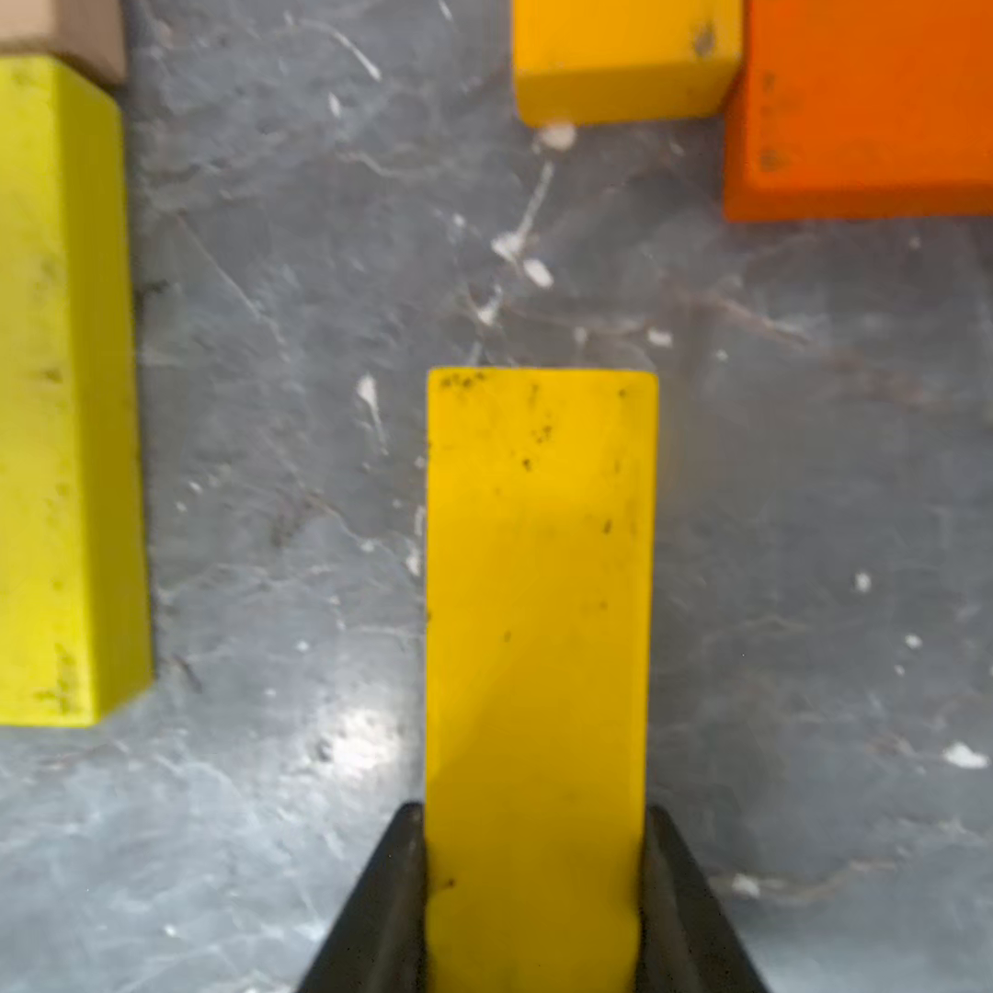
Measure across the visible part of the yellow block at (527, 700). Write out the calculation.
Physical span ≈ 2.9 cm
Endpoints: (427, 700), (646, 702)
Span in pixels = √((646 − 427)² + (702 − 700)²) = 219 px
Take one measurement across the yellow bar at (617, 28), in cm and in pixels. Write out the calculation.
Physical span ≈ 2.9 cm
Endpoints: (513, 28), (741, 28)
Span in pixels = 741 − 513 = 228 px
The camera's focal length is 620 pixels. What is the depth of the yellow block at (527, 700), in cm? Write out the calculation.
Distance = focal length × physical span ÷ span in pixels = 620 × 2.9 ÷ 219 = 8.2 cm
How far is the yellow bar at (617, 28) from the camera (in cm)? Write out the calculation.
Distance = focal length × physical span ÷ span in pixels = 620 × 2.9 ÷ 228 = 7.9 cm
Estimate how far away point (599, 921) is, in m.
0.082
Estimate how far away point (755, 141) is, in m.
0.081
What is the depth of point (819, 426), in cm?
9.6
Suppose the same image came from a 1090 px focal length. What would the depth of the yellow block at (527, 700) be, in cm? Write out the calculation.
Distance = focal length × physical span ÷ span in pixels = 1090 × 2.9 ÷ 219 = 14.4 cm
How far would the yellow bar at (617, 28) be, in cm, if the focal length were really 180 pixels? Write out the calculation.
Distance = focal length × physical span ÷ span in pixels = 180 × 2.9 ÷ 228 = 2.3 cm
